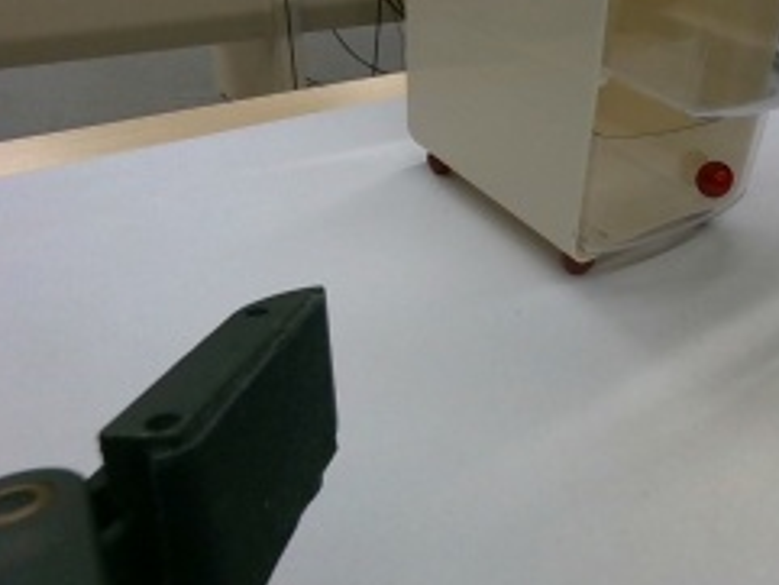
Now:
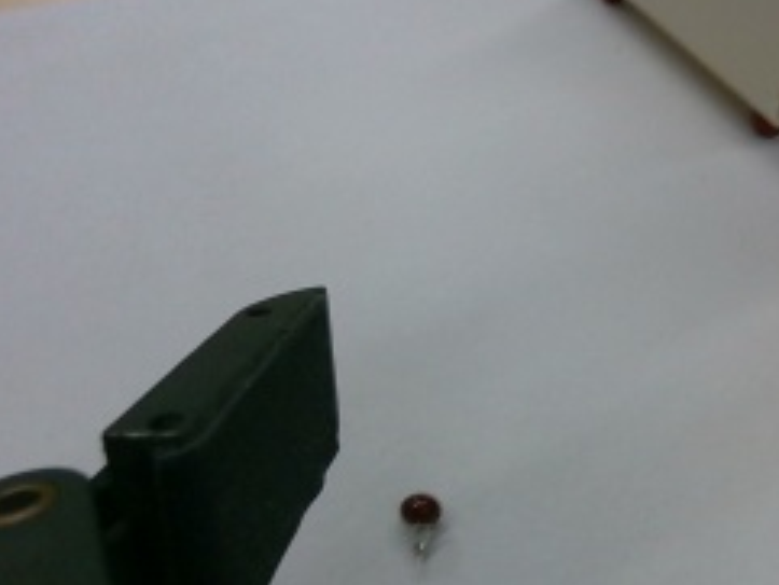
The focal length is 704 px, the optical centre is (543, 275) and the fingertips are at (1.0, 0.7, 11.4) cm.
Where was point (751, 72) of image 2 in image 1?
[552, 218]
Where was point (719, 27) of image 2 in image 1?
[521, 183]
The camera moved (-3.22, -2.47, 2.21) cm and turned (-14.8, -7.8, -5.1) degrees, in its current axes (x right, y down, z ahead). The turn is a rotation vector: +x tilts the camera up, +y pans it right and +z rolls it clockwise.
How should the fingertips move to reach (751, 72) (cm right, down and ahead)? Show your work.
Same point in image 1: (552, 218)
Lens distortion: small
Without the rotation = (552, 218) rotated by (14.8, 7.8, 5.1) degrees = (666, 30)
Disparity in x = 666 - 751 = -85 px
Pixels from centre = 666 - 543 = 123 px
Depth = (focal length · move right - pixels from centre · move ahead) / disparity = (704 · (-3.22) - 123 · 2.21) / (-85) = (-2266.88 - 271.83) / (-85) = -2538.71 / (-85) = 29.9 cm
Right of the camera = (x - centre x) · depth / focal length = (751 - 543) · 29.9 / 704 = 8.8 cm
Down from the camera = (y - centre y) · depth / focal length = (72 - 275) · 29.9 / 704 = -8.6 cm
Offset = (right, down, depth) - fingertips = (8.8, -8.6, 29.9) - (1.0, 0.7, 11.4) = (7.8, -9.3, 18.5) cm
Between the fingers? no
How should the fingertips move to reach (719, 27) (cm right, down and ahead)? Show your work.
Same point in image 1: (521, 183)
Lens distortion: small
Without the rotation = (521, 183) rotated by (14.8, 7.8, 5.1) degrees = (637, -11)
Disparity in x = 637 - 719 = -82 px
Pixels from centre = 637 - 543 = 94 px
Depth = (focal length · move right - pixels from centre · move ahead) / disparity = (704 · (-3.22) - 94 · 2.21) / (-82) = (-2266.88 - 207.74) / (-82) = -2474.62 / (-82) = 30.2 cm
Right of the camera = (x - centre x) · depth / focal length = (719 - 543) · 30.2 / 704 = 7.5 cm
Down from the camera = (y - centre y) · depth / focal length = (27 - 275) · 30.2 / 704 = -10.6 cm
Offset = (right, down, depth) - fingertips = (7.5, -10.6, 30.2) - (1.0, 0.7, 11.4) = (6.5, -11.3, 18.8) cm
Between the fingers? no
